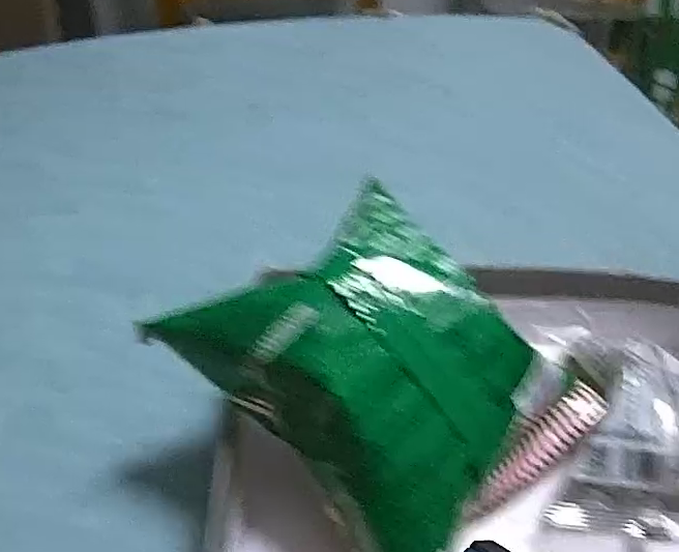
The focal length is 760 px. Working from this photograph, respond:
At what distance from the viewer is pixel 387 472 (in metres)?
0.208

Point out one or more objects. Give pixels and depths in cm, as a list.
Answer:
- green crinkly snack bag (351, 379): 21.2 cm

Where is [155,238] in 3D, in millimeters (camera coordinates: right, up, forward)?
(-96, 20, 398)

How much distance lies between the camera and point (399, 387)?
0.213 metres

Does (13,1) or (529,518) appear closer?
(529,518)

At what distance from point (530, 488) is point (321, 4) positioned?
1335 millimetres

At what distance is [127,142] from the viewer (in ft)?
1.598

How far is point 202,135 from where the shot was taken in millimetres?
491

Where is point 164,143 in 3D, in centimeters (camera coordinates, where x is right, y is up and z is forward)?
(-11.0, 8.6, 48.2)

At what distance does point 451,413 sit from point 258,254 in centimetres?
19.3

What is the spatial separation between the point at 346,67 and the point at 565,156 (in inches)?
7.52

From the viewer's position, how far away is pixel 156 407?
0.992 feet

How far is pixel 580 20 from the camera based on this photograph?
147.5 cm

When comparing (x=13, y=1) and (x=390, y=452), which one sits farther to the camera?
(x=13, y=1)

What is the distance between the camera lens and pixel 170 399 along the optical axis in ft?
1.002

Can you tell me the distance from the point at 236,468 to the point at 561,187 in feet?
0.920

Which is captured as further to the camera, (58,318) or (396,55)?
(396,55)

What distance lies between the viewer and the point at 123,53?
2.034 feet
